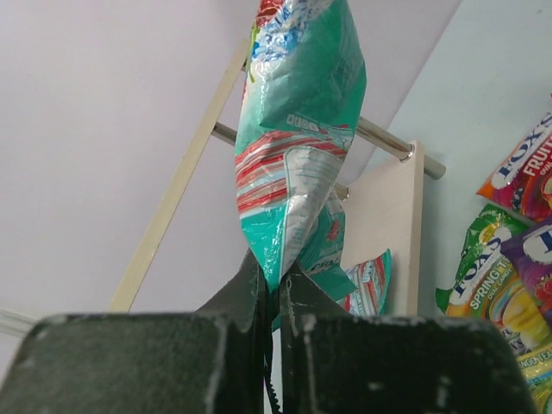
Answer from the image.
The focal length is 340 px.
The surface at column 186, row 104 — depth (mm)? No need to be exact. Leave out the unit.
665

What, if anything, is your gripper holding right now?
a teal candy bag

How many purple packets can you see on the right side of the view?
one

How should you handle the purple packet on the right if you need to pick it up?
pinch it gently by an edge

